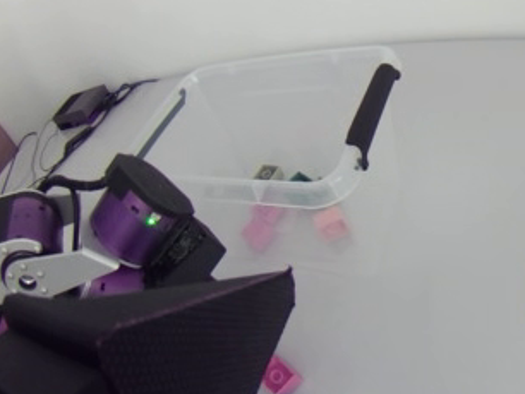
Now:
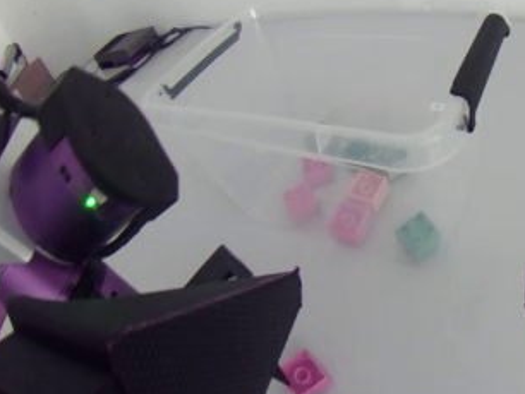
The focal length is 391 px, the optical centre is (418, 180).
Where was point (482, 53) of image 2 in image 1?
[373, 103]
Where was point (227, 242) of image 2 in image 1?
hidden
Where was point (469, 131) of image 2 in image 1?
[364, 169]
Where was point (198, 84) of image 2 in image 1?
[159, 146]
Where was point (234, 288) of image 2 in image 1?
on the gripper
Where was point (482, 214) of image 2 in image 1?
[407, 225]
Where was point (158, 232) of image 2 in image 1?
hidden
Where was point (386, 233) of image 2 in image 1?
[330, 252]
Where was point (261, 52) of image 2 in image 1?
[205, 111]
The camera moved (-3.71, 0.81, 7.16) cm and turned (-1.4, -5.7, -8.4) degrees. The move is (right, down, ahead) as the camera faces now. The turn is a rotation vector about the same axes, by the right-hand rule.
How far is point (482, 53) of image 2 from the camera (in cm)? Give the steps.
Match in image 1: (373, 103)
Lens distortion: too large to triangulate
Estimated depth ≈ 23.5 cm
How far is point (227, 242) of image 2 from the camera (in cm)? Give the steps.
Match in image 1: hidden, so can't triangulate
Estimated depth ≈ 38.8 cm
